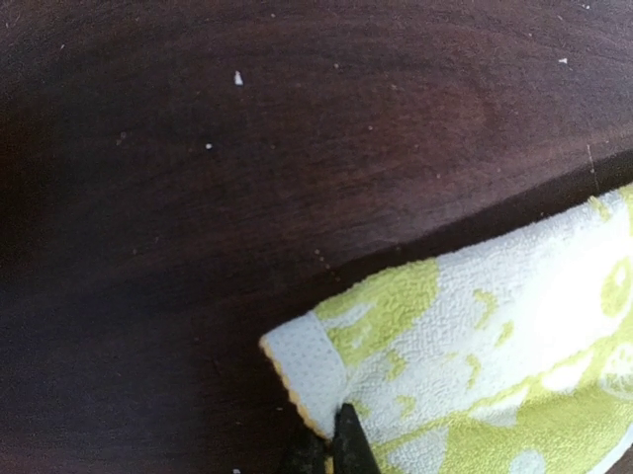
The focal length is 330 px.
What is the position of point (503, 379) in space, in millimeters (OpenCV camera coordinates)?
(59, 43, 93)

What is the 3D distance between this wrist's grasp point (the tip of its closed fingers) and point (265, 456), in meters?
0.027

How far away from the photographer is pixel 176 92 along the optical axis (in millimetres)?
84

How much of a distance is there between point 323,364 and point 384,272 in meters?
0.030

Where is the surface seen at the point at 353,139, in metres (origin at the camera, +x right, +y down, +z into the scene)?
(0.008, -0.030, 0.090)

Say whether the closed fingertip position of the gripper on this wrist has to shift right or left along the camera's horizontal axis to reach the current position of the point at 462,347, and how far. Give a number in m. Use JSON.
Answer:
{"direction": "right", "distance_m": 0.039}

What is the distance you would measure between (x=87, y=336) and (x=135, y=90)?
7.9 centimetres

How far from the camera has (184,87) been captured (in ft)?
0.276

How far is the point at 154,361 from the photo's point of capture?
0.293ft

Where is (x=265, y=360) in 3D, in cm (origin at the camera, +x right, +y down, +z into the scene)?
(-1.7, 3.3, 9.2)

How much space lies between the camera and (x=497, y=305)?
0.089m

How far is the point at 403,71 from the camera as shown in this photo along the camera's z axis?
8.9cm

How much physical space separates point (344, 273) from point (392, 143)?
39 millimetres

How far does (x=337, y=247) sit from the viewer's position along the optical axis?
0.092 meters

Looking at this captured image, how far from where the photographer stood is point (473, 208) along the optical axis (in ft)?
0.309

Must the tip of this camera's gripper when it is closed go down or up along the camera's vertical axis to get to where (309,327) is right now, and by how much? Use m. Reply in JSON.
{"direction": "up", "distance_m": 0.032}

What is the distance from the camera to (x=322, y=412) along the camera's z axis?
0.079m

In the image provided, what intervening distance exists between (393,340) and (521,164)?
7.1 cm

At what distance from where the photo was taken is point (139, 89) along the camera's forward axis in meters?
0.083

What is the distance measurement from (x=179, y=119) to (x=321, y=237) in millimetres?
54

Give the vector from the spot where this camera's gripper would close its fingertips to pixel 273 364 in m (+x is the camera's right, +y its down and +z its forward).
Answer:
(-0.016, -0.019, -0.001)

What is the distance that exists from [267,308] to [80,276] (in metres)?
0.062
